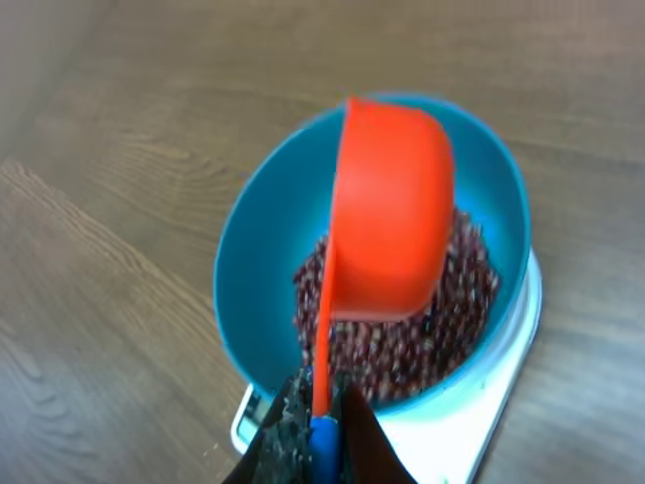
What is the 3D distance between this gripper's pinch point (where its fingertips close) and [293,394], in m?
0.016

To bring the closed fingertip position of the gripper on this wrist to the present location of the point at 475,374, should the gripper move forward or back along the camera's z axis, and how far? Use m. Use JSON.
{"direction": "forward", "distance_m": 0.129}

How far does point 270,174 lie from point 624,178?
8.46 inches

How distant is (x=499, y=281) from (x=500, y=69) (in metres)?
0.197

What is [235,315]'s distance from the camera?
243 millimetres

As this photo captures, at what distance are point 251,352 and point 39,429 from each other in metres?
0.336

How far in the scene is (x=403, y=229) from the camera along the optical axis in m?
0.090

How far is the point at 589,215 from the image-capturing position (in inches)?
10.25

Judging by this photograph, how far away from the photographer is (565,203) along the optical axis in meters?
0.271

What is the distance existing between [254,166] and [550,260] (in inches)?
11.04

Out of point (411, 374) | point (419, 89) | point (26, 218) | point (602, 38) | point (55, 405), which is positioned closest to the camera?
point (411, 374)

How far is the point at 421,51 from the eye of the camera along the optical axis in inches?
15.13

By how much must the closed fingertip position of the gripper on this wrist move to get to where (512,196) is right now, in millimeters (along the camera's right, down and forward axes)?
(84, -55, 101)

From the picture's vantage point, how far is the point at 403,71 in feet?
1.265

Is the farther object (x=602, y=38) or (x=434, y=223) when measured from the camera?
(x=602, y=38)

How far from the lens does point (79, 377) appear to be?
431 mm

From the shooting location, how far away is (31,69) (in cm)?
77.3

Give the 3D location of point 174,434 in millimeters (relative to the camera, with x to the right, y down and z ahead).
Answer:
(-117, 153, 347)

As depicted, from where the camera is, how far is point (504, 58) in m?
0.338

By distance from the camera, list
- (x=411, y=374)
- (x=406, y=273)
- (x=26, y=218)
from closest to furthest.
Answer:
(x=406, y=273), (x=411, y=374), (x=26, y=218)

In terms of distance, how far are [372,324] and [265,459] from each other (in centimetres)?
17.7

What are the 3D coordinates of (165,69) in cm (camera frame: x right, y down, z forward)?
(-21.8, -24.1, 61.1)

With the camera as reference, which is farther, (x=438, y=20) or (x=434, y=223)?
(x=438, y=20)

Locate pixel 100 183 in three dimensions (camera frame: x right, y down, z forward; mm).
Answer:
(-287, -76, 569)

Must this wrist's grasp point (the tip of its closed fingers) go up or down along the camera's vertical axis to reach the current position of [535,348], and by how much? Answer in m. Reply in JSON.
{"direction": "down", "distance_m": 0.027}

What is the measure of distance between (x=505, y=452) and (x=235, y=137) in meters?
0.376

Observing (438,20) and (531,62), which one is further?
(438,20)
